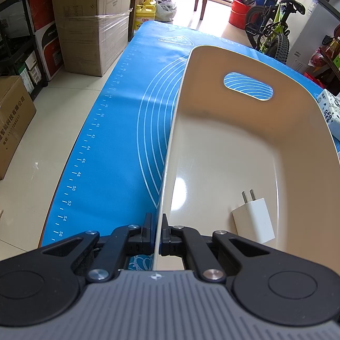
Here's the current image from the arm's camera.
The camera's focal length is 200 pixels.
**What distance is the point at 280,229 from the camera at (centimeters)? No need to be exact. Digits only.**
24

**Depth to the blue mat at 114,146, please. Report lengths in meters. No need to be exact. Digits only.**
0.25

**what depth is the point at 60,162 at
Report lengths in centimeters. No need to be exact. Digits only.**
69

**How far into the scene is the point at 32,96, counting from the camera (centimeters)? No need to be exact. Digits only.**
77

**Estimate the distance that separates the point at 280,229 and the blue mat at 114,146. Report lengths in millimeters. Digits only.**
263

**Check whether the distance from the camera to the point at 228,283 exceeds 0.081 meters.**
nope

